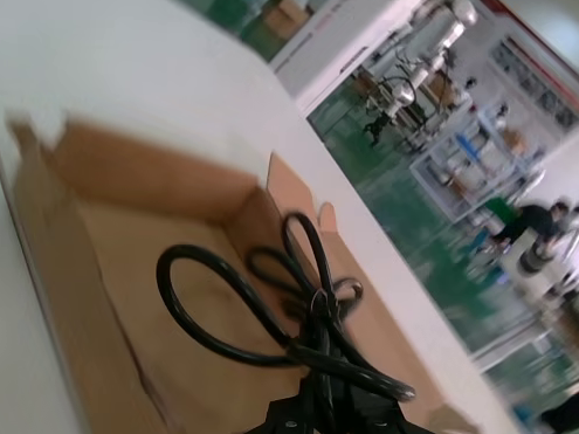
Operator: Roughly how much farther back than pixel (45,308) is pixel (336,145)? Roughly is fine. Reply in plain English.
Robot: 4.9 metres behind.
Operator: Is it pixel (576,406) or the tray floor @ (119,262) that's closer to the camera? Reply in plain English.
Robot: The tray floor @ (119,262) is nearer the lens.
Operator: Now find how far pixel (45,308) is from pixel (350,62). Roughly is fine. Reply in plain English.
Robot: roughly 2.2 metres
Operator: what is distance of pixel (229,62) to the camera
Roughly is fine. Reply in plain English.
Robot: Looks like 0.8 metres.
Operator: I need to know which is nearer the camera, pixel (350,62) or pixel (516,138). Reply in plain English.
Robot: It's pixel (350,62).
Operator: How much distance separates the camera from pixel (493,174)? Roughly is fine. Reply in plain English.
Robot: Looks like 5.4 metres.
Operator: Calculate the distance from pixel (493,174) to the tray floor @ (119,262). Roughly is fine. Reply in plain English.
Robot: Estimated: 5.8 metres.
